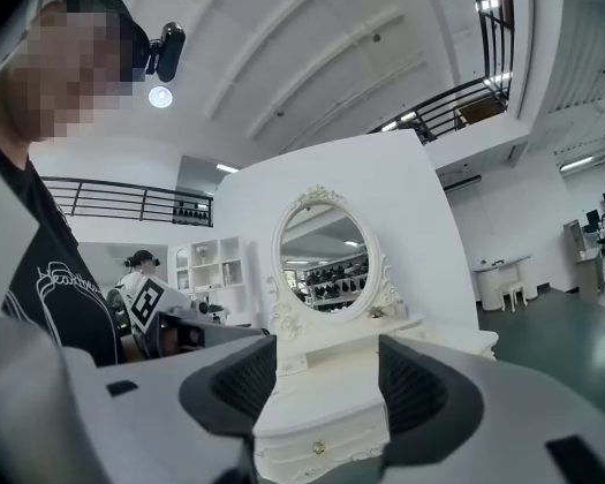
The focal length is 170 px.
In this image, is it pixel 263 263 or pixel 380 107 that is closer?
pixel 263 263

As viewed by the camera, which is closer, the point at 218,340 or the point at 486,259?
the point at 218,340

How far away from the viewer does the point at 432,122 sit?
2291 millimetres

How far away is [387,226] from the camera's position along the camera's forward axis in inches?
41.98

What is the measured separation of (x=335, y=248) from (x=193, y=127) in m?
5.558

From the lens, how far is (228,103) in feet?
13.219

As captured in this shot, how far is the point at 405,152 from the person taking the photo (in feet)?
3.408

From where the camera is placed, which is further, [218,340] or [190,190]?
[190,190]

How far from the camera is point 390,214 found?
1.065 m

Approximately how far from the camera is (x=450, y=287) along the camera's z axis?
0.765 m

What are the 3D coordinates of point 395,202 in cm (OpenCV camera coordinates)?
(61.4, -27.4, 104.7)

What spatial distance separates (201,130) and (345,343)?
232.69 inches

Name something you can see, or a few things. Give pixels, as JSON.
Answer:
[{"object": "drawer", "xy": [335, 438]}]

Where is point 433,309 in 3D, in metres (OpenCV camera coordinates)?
(0.760, 0.390, 0.798)

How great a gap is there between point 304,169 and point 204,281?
1.823 meters

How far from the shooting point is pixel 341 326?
0.733m

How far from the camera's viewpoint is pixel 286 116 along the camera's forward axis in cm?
463.7

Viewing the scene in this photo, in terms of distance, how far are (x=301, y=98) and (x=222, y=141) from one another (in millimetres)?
2513
